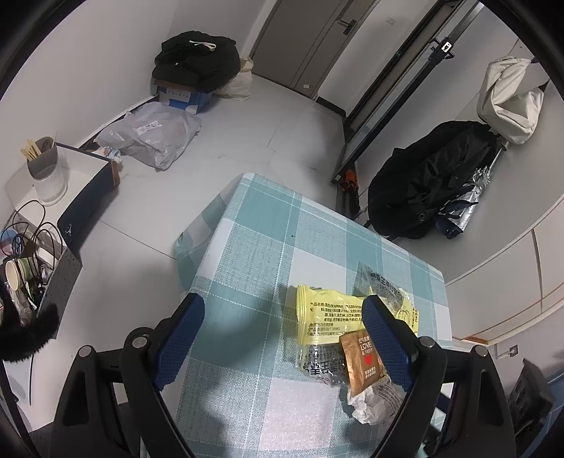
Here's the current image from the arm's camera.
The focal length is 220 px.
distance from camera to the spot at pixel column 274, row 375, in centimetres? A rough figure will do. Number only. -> 16
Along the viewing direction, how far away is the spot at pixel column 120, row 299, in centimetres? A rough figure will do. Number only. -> 46
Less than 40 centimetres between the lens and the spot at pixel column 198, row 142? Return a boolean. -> false
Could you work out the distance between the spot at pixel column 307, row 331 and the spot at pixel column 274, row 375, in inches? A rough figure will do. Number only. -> 2
